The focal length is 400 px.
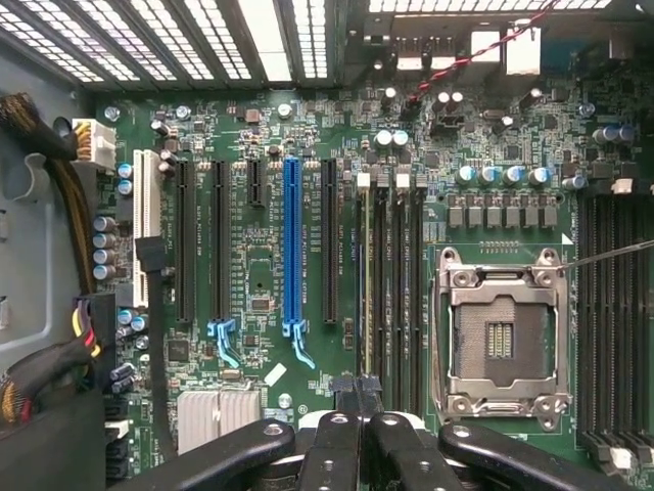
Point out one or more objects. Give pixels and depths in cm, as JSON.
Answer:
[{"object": "ram", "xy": [366, 285], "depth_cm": 21.6}]

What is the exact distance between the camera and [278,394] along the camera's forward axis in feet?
0.759

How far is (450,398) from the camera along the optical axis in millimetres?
223

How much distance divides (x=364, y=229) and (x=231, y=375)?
0.368ft

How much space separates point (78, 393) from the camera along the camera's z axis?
0.658 feet

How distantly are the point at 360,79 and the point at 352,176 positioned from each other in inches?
2.21

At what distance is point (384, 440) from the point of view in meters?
0.099

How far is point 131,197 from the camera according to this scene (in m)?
0.228

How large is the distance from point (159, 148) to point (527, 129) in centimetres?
21.2

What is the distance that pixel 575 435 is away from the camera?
0.227 metres

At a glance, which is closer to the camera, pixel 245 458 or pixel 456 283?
pixel 245 458

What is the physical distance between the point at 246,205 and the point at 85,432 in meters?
0.140

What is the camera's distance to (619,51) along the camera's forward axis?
20.3cm

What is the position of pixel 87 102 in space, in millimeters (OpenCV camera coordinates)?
(-139, -86, 232)

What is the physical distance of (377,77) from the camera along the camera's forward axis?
0.749 ft

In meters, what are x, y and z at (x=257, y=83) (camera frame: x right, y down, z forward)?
(-0.039, -0.094, 0.225)

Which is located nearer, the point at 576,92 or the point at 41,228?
the point at 41,228

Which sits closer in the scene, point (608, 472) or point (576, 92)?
point (608, 472)
